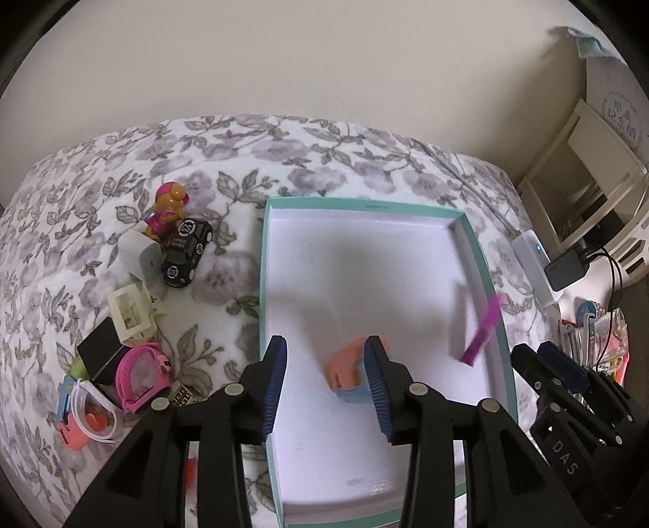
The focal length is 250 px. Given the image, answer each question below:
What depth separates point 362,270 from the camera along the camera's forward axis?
0.785 feet

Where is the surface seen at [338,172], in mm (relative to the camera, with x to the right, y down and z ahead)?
(18, -137, 298)

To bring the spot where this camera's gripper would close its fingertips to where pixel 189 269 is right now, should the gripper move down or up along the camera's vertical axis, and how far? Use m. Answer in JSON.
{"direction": "up", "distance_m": 0.044}

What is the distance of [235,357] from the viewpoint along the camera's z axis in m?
0.191

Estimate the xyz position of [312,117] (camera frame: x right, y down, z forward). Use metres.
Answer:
(-0.018, -0.273, 0.358)

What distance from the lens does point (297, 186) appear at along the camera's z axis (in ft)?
0.913

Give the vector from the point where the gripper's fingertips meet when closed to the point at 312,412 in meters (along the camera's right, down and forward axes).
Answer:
(-0.009, 0.070, 0.048)

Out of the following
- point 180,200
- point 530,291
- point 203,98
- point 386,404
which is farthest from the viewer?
point 203,98

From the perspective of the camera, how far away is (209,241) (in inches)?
9.19

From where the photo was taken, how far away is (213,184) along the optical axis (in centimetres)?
26.6

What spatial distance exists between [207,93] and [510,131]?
585 millimetres

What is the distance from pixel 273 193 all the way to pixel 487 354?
29.7 centimetres

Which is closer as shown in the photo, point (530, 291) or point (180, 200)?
point (180, 200)

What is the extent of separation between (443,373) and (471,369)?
0.037 m

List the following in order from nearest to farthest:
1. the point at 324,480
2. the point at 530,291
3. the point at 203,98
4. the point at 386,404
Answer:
the point at 386,404 → the point at 324,480 → the point at 530,291 → the point at 203,98

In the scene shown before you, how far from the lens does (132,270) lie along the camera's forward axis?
19.1 cm

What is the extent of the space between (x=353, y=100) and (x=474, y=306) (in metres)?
0.358

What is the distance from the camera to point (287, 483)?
148 millimetres

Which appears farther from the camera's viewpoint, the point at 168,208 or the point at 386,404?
the point at 168,208

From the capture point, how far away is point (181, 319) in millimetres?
196

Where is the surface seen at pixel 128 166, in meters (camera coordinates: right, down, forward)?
(-0.303, -0.175, 0.269)

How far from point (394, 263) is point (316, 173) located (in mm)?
148

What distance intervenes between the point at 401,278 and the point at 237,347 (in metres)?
0.167

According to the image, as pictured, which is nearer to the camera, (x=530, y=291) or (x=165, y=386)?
(x=165, y=386)

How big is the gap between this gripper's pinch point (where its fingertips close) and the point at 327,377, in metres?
0.076

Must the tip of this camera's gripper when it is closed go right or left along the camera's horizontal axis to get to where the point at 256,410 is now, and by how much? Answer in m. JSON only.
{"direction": "left", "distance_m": 0.021}

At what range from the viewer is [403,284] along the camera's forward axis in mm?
239
